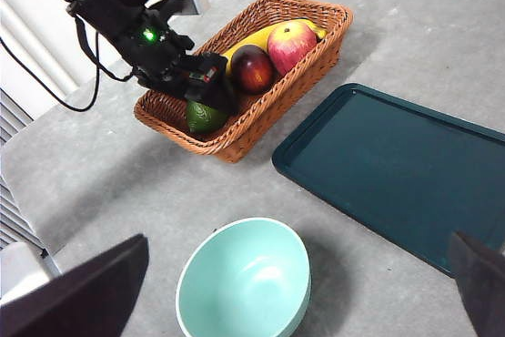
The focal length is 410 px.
What's the grasp width for the avocado seen at <205, 118>?
It measures about 4.7 centimetres.
Tell which is farther away: the dark tray seen at <409, 170> or the avocado seen at <205, 118>.
The avocado is farther.
How far are the dark tray seen at <409, 170> and the avocado seen at <205, 118> from each other?
26.5 centimetres or so.
